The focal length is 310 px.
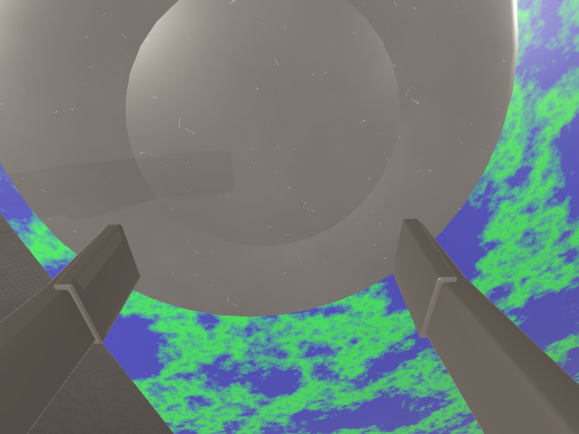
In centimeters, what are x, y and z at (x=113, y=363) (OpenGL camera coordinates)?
(-88.8, -74.2, -157.2)

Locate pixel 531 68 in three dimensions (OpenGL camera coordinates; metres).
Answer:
(0.135, 0.083, -0.174)

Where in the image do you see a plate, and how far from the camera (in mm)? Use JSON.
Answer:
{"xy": [252, 134], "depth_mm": 168}

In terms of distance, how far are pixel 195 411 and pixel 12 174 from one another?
0.281 meters

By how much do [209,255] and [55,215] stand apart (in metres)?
0.085

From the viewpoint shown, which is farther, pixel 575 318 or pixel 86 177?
pixel 575 318

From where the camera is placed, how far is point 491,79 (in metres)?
0.158

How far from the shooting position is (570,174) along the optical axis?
0.219 meters

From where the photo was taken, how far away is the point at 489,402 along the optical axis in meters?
0.069

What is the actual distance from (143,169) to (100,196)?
0.087ft

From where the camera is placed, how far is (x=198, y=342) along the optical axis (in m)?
0.261

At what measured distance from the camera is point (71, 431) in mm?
1851

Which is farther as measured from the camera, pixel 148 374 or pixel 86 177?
pixel 148 374

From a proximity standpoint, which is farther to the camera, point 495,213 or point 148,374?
point 148,374

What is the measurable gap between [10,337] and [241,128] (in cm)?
12.7

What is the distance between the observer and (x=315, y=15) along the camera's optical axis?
14.3cm

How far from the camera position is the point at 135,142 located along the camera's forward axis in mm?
162

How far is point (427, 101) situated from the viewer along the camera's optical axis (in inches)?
6.61
